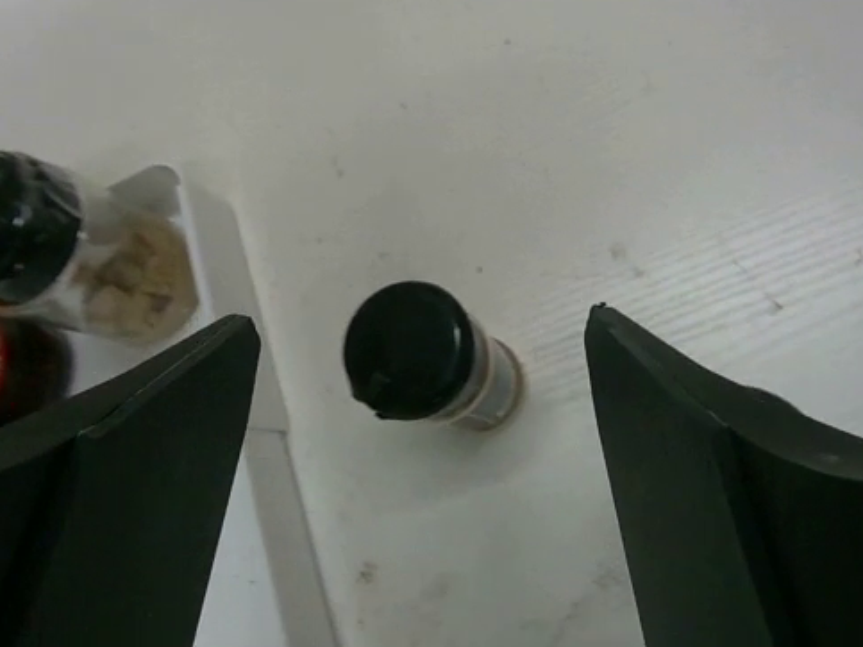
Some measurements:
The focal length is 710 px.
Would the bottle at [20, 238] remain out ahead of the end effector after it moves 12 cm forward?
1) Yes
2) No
2)
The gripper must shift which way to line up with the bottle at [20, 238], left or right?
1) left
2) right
1)
